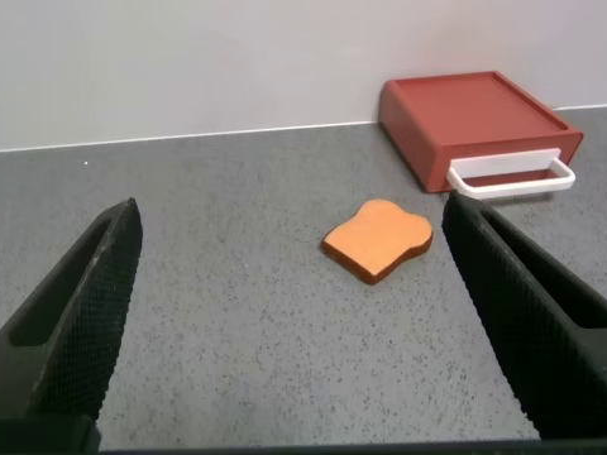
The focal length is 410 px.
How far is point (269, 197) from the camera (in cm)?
58.1
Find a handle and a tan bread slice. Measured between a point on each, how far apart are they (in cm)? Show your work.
Handle: pixel (535, 159), depth: about 53.6 cm
Tan bread slice: pixel (383, 238), depth: about 47.6 cm
Difference in the image plane: about 24.2 cm
Depth difference = 53.6 - 47.6 = 6.0 cm
Distance = sqrt(difference in the image plane^2 + depth difference^2) = sqrt(24.2^2 + 6.0^2) = 24.9 cm
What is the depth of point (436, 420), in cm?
34.5
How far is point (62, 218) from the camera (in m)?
0.570
